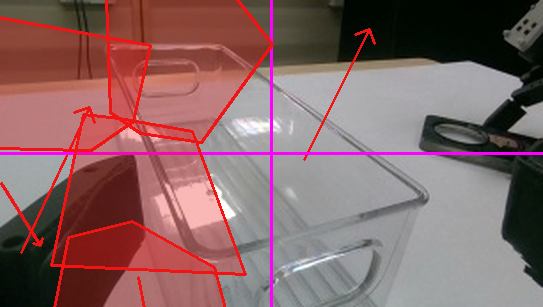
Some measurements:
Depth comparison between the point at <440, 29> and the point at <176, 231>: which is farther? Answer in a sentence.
As for the point at <440, 29> and the point at <176, 231>, the farther away is the point at <440, 29>.
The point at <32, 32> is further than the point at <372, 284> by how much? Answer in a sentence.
Relative to the point at <372, 284>, the point at <32, 32> is further back by 1.11 meters.
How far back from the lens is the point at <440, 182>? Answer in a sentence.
The picture puts the point at <440, 182> at a depth of 0.32 meters.
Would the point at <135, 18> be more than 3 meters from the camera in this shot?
no
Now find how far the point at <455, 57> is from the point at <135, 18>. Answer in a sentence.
From the point at <135, 18> to the point at <455, 57> it is 1.27 meters.
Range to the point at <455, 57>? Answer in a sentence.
Measured from the camera, the point at <455, 57> is 1.54 meters away.
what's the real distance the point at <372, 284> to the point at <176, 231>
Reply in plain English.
Straight-line distance, the point at <372, 284> to the point at <176, 231>: 0.09 meters.
